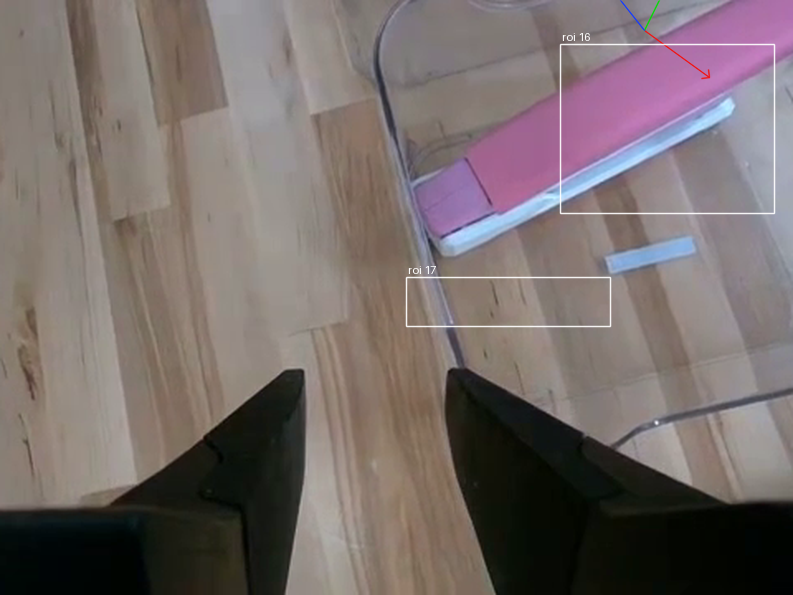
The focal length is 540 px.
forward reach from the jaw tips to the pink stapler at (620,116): 12.8 centimeters
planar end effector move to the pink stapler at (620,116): right 10.4 centimeters, up 4.9 centimeters
